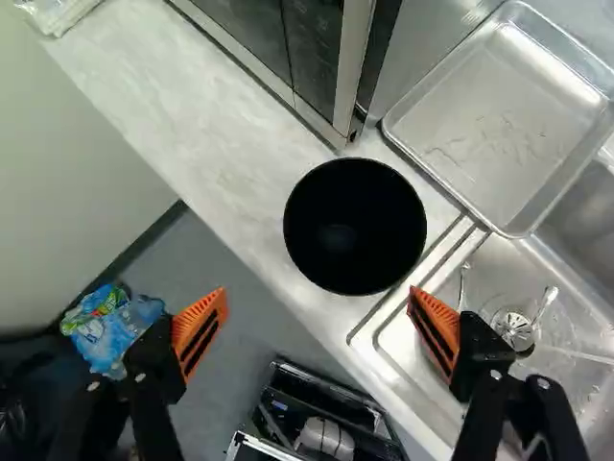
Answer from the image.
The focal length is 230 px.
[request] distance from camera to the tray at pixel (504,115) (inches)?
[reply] 13.0 in
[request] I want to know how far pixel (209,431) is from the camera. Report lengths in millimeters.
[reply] 1079 mm
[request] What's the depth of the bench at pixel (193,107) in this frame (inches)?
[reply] 14.2 in
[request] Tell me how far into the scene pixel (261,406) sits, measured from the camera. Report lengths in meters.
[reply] 0.711 m
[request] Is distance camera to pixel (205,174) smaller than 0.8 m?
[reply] yes
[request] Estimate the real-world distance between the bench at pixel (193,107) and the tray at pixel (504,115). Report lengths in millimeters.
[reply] 472 mm
